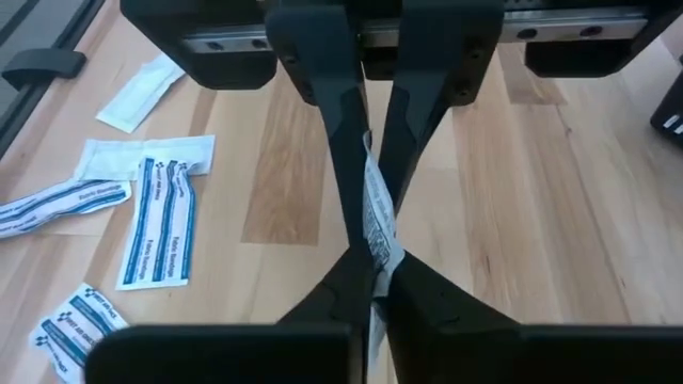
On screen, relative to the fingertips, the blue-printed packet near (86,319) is lower.
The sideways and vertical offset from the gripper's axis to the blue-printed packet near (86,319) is 14.4 centimeters left and 6.9 centimeters down.
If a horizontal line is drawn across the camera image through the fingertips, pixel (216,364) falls below it.
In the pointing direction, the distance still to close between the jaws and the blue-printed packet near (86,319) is 4.8 centimeters.
